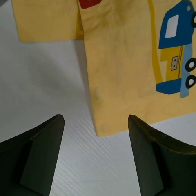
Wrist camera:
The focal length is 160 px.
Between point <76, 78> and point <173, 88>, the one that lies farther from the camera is point <173, 88>.
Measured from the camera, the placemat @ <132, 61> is 18.3 cm away.
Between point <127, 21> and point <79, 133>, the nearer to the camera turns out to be point <127, 21>.
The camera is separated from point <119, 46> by 17.2 cm.
